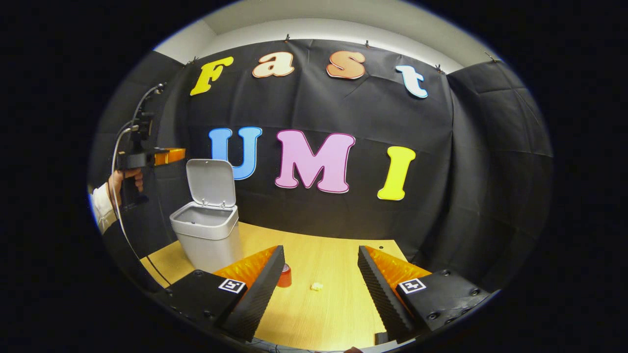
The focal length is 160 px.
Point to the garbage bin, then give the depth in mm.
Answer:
(208, 234), 275 mm

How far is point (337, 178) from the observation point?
20.14 inches

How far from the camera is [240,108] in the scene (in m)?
0.445

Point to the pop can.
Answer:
(284, 275)

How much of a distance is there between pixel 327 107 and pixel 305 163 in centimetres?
21.1

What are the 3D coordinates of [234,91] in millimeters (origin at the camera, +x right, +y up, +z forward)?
(-290, 360, 423)

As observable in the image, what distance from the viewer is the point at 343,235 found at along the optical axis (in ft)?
1.915

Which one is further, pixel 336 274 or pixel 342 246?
pixel 342 246

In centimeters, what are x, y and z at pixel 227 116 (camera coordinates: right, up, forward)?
(-31.2, 25.8, 45.7)

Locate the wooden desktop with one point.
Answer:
[324,314]

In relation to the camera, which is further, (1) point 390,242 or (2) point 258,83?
(1) point 390,242

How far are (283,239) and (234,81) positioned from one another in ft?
2.313

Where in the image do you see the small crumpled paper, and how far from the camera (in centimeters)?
(317, 286), 33.8 centimeters

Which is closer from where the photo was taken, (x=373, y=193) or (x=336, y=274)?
(x=336, y=274)

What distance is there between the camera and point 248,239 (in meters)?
0.516

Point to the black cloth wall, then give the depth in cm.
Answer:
[441, 162], 45.6 cm

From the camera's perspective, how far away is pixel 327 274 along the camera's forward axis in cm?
39.4

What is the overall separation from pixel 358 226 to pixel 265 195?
0.376 meters

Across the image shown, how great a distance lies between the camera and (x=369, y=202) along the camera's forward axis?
0.531m

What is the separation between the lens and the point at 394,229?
22.02 inches

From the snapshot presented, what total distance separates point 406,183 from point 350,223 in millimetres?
268

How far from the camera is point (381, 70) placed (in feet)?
1.214
